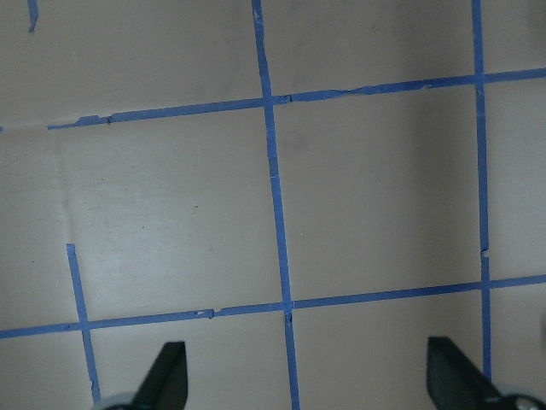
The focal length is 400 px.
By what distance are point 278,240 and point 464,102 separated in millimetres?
264

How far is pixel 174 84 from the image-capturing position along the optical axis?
442 mm

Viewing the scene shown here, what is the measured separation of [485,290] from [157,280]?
0.402 m

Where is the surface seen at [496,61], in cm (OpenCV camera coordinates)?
(24.9, -16.1, 44.1)

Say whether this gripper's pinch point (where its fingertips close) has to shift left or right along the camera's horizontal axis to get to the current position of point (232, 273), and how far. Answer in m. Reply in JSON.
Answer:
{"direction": "left", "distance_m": 0.062}

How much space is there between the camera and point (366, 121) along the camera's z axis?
45.1 cm

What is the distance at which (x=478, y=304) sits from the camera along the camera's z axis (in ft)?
1.608

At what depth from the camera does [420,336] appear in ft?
1.625

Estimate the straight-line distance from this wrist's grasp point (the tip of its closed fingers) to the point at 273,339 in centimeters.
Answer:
34.9

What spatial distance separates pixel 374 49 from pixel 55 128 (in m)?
0.369

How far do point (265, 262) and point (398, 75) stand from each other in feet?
0.863

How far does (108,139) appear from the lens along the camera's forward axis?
1.478 ft

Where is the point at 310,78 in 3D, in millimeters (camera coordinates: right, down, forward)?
(41, -143, 442)

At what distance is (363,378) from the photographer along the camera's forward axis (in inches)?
19.79

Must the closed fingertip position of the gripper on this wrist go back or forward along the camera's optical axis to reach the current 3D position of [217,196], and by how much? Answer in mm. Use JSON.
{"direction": "forward", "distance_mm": 302}

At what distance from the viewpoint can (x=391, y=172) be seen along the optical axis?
1.512 feet

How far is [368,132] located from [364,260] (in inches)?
5.94

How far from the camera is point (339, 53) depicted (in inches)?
17.26

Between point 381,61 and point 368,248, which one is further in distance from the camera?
point 368,248

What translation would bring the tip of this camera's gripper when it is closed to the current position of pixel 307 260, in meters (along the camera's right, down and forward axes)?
(0.028, 0.008, 0.317)

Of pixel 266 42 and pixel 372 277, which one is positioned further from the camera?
pixel 372 277

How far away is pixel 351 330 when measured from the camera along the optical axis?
492 mm

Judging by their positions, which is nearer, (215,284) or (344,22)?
(344,22)

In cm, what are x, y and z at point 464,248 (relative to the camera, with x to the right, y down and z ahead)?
(23.0, 5.2, 47.8)

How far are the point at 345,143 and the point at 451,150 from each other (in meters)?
0.124
